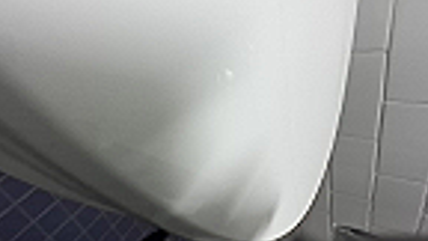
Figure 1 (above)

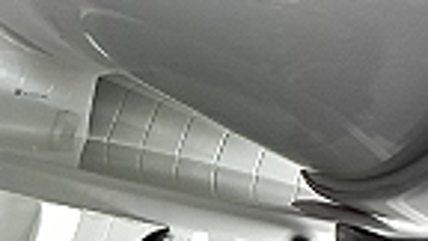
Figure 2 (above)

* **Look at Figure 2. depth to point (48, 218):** 42cm
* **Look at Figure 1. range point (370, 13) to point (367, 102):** 13cm
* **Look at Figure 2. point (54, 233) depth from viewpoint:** 44cm
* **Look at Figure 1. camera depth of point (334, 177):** 54cm
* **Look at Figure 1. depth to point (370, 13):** 36cm
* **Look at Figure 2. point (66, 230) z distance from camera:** 47cm
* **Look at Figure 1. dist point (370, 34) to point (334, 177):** 29cm
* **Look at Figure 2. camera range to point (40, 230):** 42cm
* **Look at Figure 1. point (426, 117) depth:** 39cm
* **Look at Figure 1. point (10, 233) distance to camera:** 44cm
